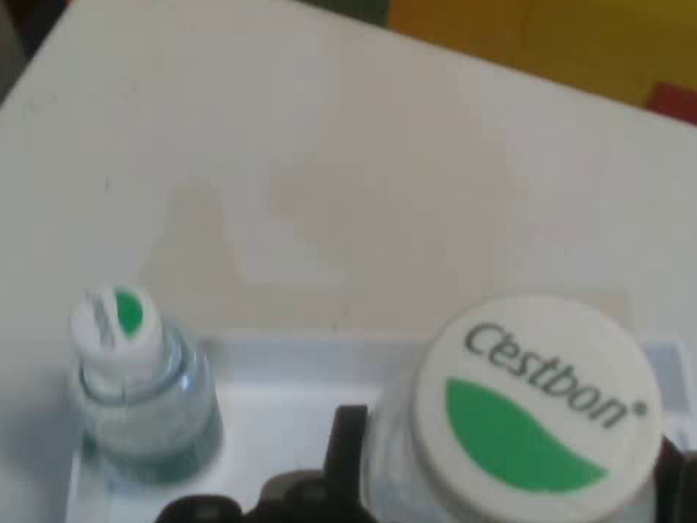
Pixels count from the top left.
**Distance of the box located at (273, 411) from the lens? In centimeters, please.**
50.5 centimeters

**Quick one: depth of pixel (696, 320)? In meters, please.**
0.558 meters

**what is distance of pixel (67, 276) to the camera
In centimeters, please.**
53.5 centimeters

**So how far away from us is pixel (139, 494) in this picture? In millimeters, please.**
473 millimeters

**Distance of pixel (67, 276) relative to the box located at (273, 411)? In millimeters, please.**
152 millimeters

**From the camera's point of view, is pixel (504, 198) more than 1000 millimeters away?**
no

